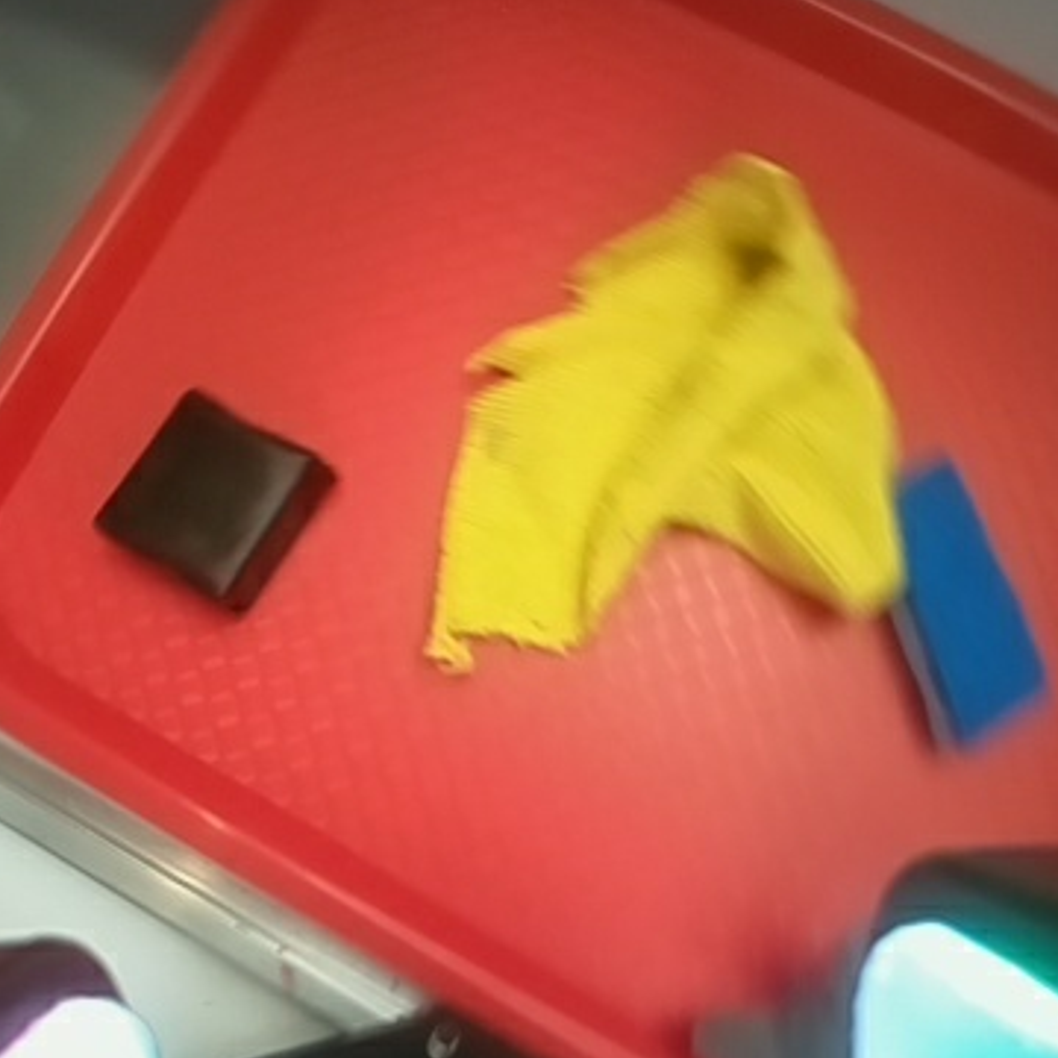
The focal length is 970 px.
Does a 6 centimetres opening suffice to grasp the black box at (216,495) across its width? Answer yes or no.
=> Yes.
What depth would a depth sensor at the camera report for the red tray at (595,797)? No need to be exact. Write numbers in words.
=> Twenty-five centimetres.
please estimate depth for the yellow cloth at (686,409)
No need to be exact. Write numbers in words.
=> Twenty-four centimetres.
